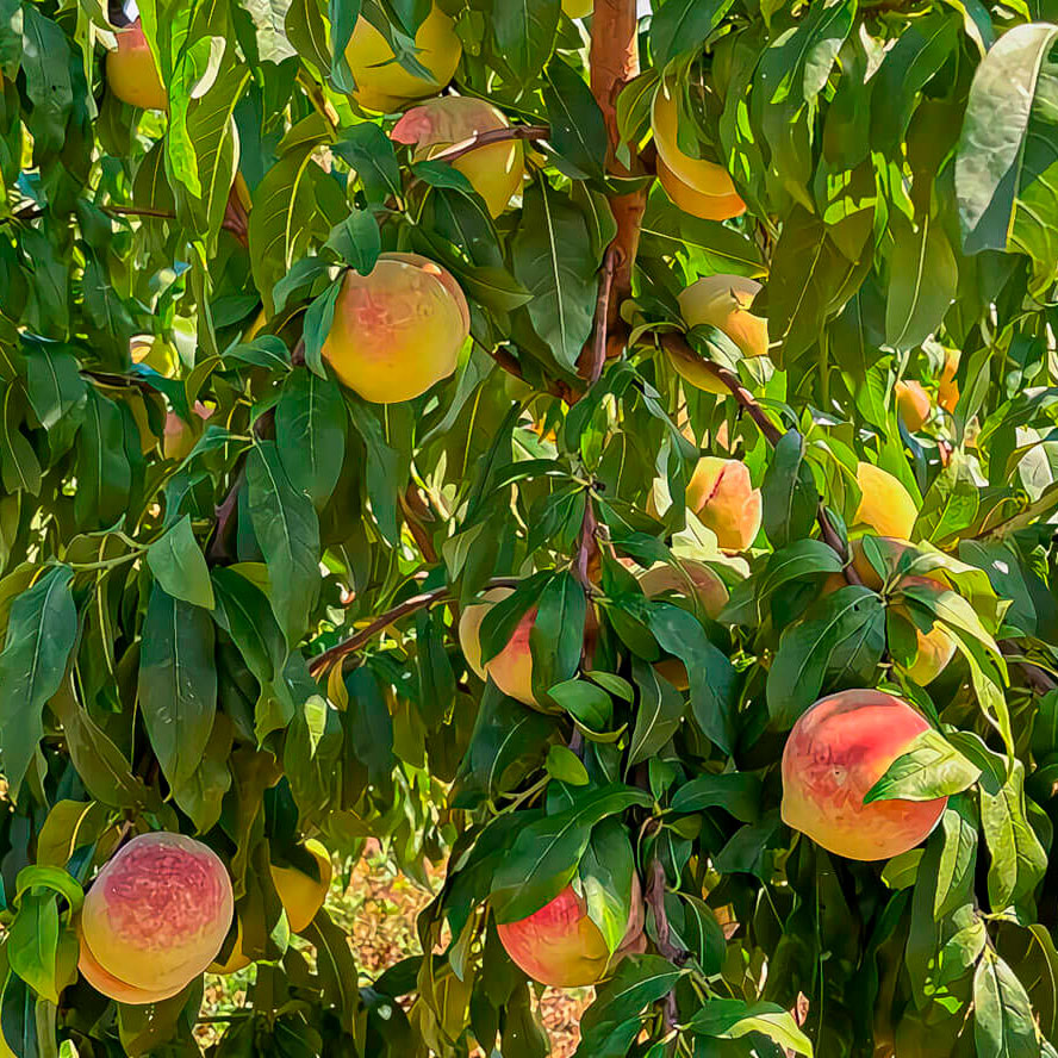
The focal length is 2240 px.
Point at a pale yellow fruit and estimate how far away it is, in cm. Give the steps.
Location: (397, 329)
Endpoints: (353, 389), (441, 267)
Apparent span = sqrt((441 - 353)^2 + (389 - 267)^2) = 150 px
Physical span ≈ 7.3 cm
Depth = focal length * physical span / apparent span = 2240 * 7.3 / 150 = 109.0 cm
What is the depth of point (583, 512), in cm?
113.9
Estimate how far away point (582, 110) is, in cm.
119.8
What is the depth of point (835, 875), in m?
1.16
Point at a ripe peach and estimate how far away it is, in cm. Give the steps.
Location: (848, 775)
Endpoints: (839, 692), (869, 859)
Apparent span = sqrt((869 - 839)^2 + (859 - 692)^2) = 170 px
Physical span ≈ 7.9 cm
Depth = focal length * physical span / apparent span = 2240 * 7.9 / 170 = 104.1 cm
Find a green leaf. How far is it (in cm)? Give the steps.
Location: (176, 682)
Endpoints: (172, 596), (179, 784)
Apparent span = sqrt((179 - 172)^2 + (784 - 596)^2) = 188 px
Physical span ≈ 9.0 cm
Depth = focal length * physical span / apparent span = 2240 * 9.0 / 188 = 107.2 cm
